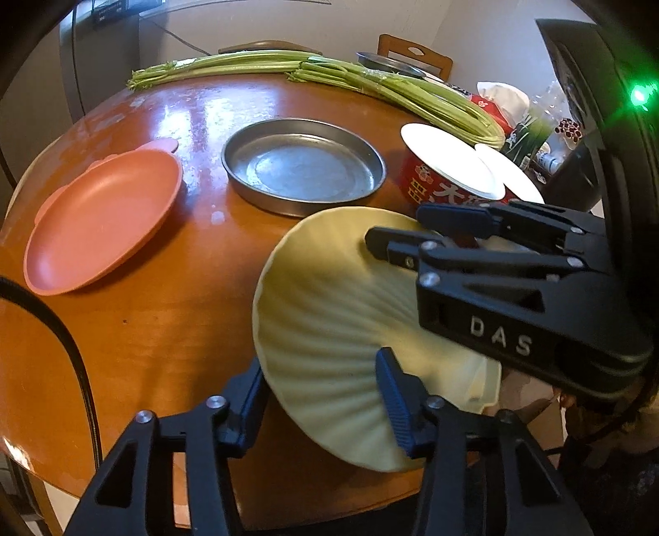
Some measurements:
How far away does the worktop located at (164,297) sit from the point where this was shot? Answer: about 0.128 m
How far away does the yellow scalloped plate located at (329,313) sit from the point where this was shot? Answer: about 0.127 m
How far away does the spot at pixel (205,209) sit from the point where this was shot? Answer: about 0.164 m
